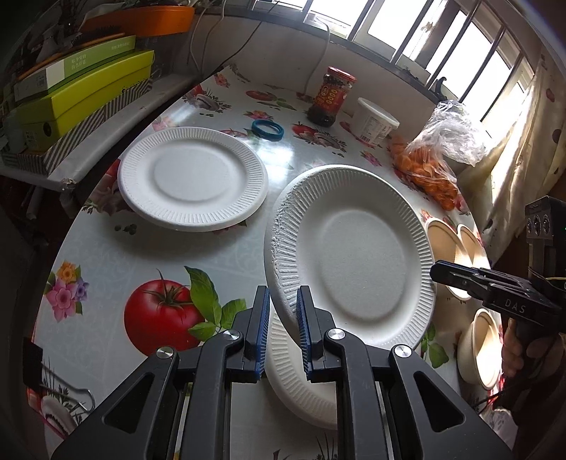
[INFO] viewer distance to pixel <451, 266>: 0.154 meters
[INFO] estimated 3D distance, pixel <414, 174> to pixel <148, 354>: 0.556 meters
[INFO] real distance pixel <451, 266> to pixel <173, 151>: 0.334 meters
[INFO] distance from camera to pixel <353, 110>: 0.543 meters
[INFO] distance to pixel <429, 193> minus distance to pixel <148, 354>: 0.312 meters
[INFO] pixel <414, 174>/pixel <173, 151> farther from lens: pixel <414, 174>
